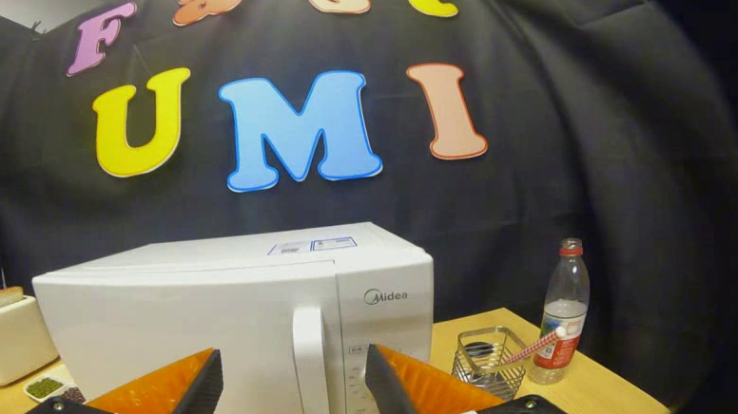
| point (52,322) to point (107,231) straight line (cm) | 52.3 |
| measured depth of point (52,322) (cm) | 16.5 |
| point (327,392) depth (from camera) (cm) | 21.0 |
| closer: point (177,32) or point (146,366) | point (146,366) |
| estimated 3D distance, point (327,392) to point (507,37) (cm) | 106.5 |
